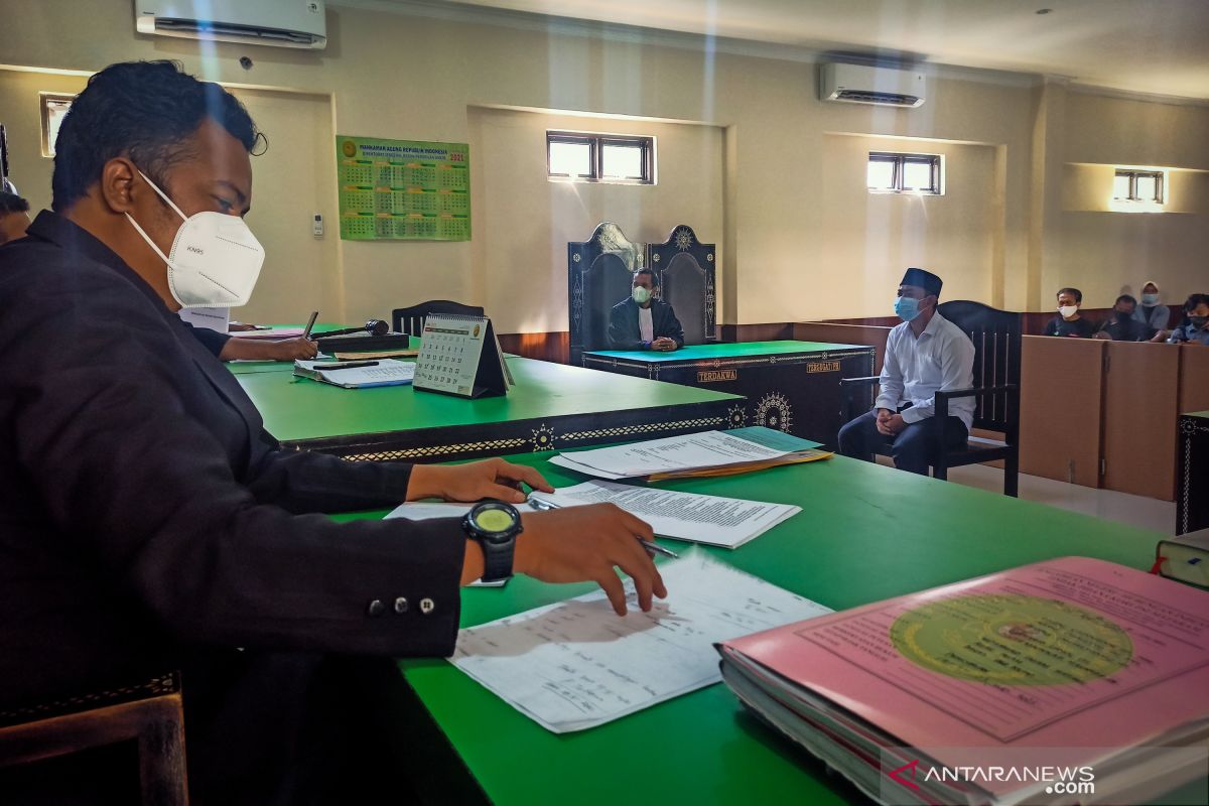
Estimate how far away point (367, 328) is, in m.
3.652
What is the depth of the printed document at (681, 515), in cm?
113.4
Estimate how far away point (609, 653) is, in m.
0.732
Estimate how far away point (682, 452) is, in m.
1.430
